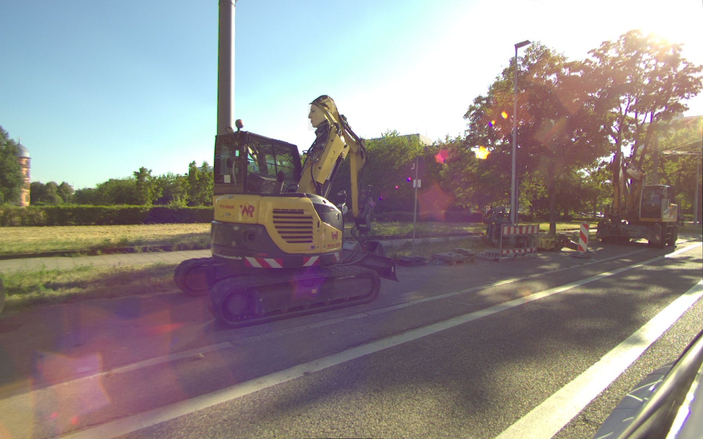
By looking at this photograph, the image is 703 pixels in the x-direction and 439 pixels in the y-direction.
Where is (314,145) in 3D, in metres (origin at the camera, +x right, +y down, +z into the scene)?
(-0.59, -1.22, 6.62)

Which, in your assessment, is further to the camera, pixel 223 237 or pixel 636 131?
pixel 636 131

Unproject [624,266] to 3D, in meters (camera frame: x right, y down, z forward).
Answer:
(9.00, 1.59, 11.77)

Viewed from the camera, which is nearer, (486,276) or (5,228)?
(486,276)

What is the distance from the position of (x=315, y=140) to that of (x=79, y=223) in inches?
534

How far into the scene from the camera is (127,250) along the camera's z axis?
1010cm

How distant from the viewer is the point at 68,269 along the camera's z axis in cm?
718

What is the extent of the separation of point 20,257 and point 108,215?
734 cm

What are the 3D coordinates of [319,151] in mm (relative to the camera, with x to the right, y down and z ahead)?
(-490, -1106, 6531)

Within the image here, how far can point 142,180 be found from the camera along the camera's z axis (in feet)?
178

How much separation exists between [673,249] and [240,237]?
21.4m

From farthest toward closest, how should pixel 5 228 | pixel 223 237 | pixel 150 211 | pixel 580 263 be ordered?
1. pixel 150 211
2. pixel 5 228
3. pixel 580 263
4. pixel 223 237

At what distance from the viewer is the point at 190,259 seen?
6365 millimetres

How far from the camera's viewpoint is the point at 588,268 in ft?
35.7

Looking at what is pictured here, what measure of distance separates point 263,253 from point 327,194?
1.94 meters

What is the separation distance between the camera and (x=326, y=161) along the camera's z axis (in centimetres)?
650

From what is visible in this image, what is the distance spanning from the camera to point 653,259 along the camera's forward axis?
13789mm

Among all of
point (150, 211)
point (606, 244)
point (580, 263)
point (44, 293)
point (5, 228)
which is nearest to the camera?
point (44, 293)

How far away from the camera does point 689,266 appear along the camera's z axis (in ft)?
37.8

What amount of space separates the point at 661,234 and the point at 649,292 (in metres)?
14.4

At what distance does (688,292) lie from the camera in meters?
7.35

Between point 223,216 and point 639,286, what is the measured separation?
893 cm
